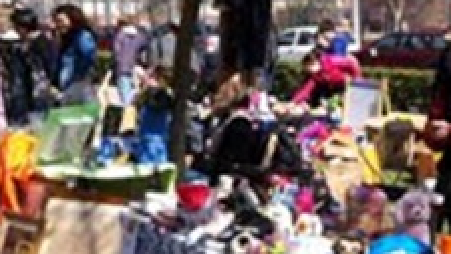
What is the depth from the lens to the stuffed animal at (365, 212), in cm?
475.4
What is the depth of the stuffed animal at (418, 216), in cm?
457.8
